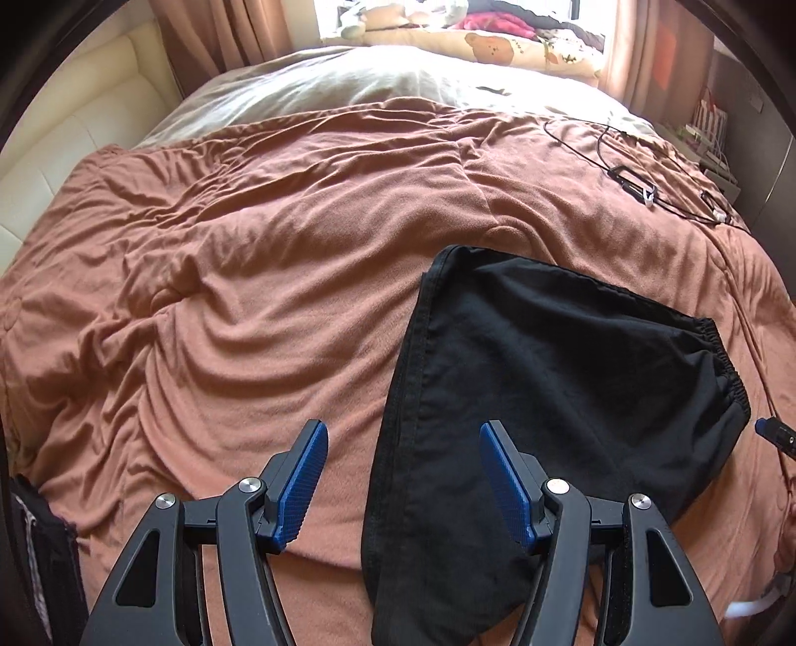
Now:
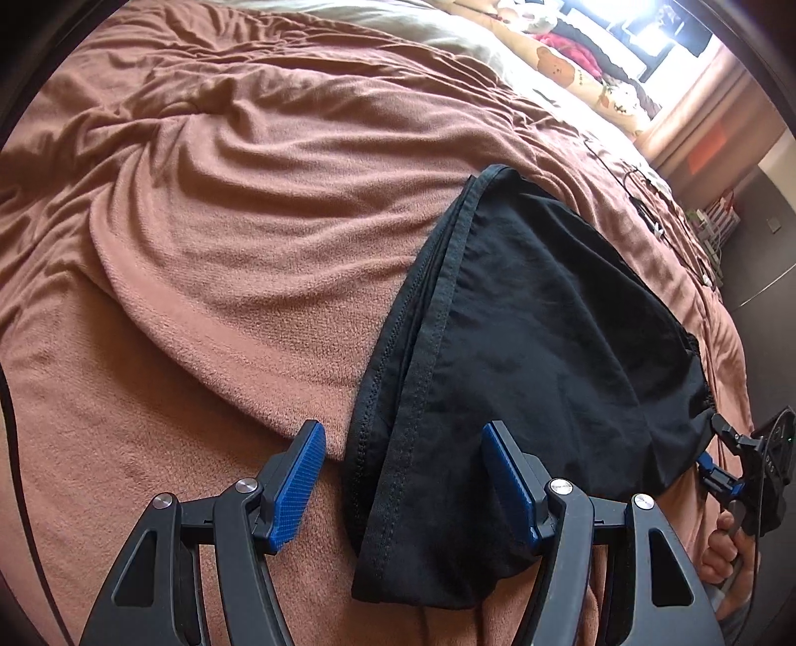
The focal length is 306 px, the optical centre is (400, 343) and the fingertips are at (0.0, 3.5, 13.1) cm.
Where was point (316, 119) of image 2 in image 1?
[274, 272]
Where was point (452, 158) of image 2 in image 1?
[403, 258]
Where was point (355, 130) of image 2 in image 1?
[308, 274]
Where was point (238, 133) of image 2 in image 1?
[219, 315]
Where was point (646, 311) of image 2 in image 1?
[632, 348]
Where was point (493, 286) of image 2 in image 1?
[458, 402]
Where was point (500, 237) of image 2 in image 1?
[461, 339]
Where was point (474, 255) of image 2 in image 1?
[434, 378]
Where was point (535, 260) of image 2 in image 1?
[497, 354]
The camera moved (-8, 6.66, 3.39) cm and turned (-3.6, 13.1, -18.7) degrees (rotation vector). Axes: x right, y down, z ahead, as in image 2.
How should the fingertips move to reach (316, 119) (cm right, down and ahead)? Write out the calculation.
Match in image 1: (274, 272)
Lens distortion: too large to triangulate
Depth by eye ≈ 21.5 cm
Right of the camera ≈ -7.6 cm
Down from the camera ≈ -20.5 cm
Offset = (right, down, depth) - fingertips = (-7.6, -20.5, 21.5) - (0.0, 3.5, 13.1) = (-7.6, -24.0, 8.4) cm
Is that point where the fingertips would close? no
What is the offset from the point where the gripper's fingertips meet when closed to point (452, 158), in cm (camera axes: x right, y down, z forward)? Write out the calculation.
Match in image 1: (403, 258)
Lens distortion: too large to triangulate
Depth by eye ≈ 24.1 cm
Right of the camera ≈ 4.9 cm
Down from the camera ≈ -17.0 cm
Offset = (right, down, depth) - fingertips = (4.9, -17.0, 24.1) - (0.0, 3.5, 13.1) = (4.9, -20.5, 11.0) cm
Is that point where the fingertips would close? no
